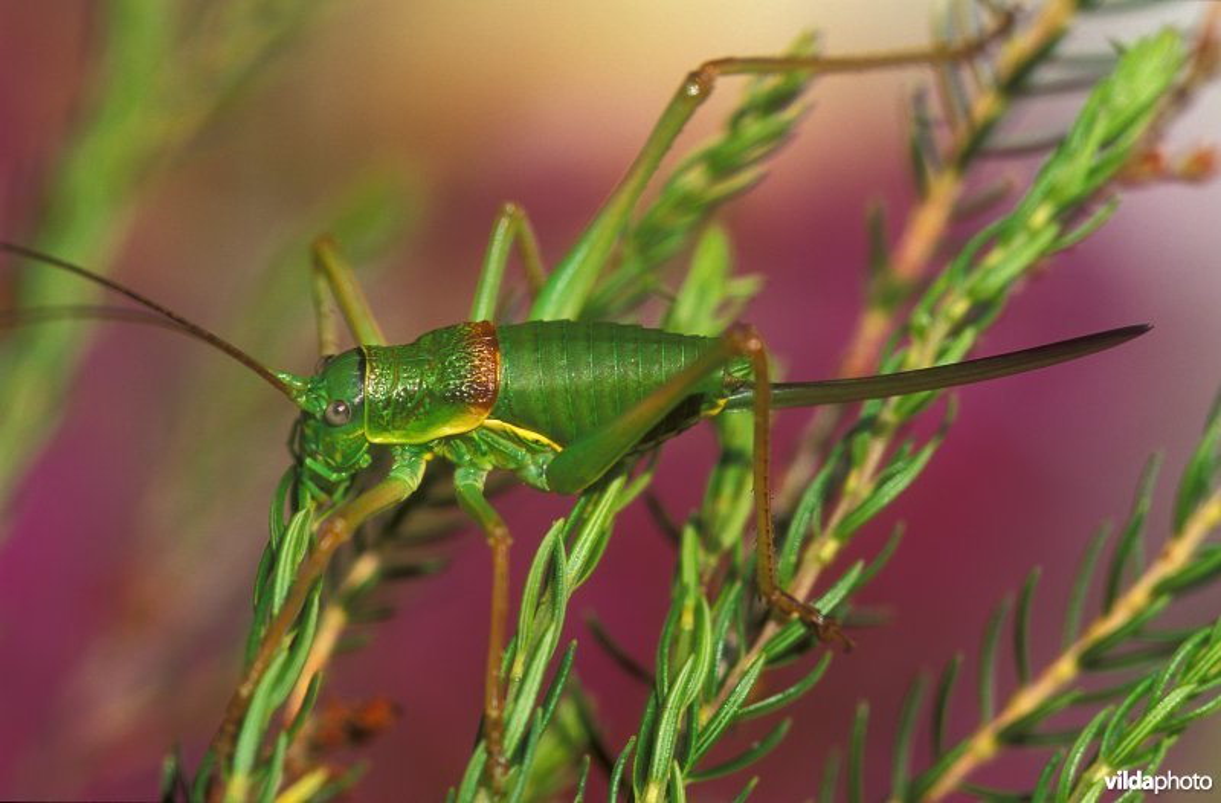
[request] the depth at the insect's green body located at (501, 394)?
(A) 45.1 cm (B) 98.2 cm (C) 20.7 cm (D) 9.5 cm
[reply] D
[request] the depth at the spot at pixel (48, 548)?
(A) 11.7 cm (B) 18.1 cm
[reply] A
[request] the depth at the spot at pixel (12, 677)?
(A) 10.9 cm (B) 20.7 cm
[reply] A
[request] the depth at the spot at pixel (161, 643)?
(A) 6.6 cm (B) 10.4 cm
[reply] B
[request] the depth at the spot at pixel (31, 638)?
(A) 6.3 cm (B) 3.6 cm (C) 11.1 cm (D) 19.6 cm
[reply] C
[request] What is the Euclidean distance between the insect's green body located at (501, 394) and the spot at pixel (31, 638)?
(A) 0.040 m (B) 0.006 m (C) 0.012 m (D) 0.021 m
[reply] A
